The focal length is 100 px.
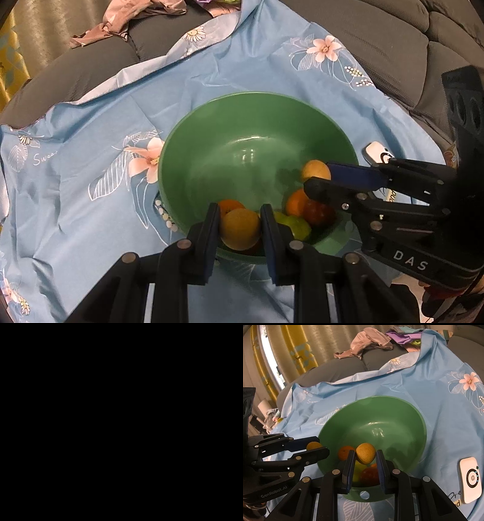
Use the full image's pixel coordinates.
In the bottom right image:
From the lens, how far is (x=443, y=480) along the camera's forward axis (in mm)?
120

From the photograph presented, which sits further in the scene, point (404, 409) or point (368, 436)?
point (368, 436)

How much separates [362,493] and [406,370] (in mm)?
519

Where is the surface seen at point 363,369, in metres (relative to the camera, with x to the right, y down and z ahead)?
(-0.002, -0.315, 0.536)

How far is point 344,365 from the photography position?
1.736 feet

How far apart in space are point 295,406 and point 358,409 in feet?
1.713

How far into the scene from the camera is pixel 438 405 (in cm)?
26.5

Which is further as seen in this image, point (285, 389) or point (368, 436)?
point (285, 389)

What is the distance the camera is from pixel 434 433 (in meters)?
0.200

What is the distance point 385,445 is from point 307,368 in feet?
3.569

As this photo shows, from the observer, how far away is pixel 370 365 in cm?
51.6

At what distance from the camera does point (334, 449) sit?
22.6 centimetres

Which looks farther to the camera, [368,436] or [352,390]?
[352,390]

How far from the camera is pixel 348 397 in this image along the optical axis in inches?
18.00

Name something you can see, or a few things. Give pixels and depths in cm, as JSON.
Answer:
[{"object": "tan fruit", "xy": [365, 453], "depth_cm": 11.2}]

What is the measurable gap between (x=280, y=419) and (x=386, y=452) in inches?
35.36

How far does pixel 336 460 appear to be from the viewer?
20.3 cm

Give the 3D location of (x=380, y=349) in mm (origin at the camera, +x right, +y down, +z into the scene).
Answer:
(100, -435, 477)
